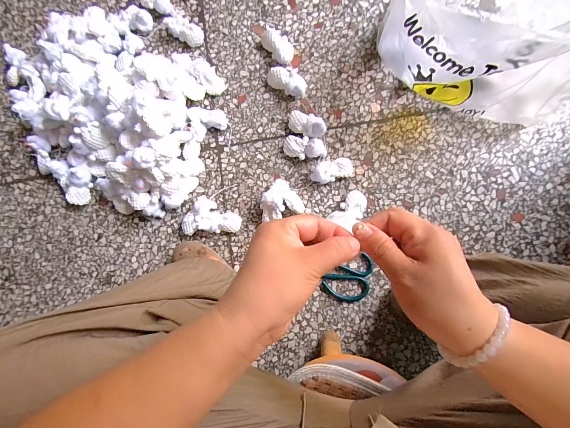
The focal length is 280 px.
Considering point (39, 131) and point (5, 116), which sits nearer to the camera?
point (39, 131)

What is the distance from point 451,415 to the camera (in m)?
0.275

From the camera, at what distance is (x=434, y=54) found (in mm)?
460

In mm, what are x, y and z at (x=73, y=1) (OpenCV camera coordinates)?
(-543, -544, 727)

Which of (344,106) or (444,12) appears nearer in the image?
(444,12)

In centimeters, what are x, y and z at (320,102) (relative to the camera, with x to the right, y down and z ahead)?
(7.9, -24.9, 63.6)

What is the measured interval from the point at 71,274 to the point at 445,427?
2.433 ft

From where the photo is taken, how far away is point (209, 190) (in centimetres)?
63.6

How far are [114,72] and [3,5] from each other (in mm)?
473

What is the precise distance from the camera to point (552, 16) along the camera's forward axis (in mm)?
609

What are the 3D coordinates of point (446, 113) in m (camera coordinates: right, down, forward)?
(0.348, -0.218, 0.612)

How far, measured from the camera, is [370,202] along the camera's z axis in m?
0.602

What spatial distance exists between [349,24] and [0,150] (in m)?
0.892

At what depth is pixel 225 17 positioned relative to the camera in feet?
2.232

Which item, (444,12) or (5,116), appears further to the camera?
(5,116)

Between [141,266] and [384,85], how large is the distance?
2.210 feet

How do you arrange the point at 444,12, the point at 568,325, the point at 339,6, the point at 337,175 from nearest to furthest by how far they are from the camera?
the point at 568,325 → the point at 444,12 → the point at 337,175 → the point at 339,6

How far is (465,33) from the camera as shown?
0.406m

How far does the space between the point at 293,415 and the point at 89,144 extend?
2.089 feet

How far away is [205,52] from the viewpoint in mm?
675

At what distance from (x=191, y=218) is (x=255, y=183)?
0.515ft

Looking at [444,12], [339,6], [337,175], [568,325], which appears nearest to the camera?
[568,325]

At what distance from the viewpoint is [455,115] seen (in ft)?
1.999
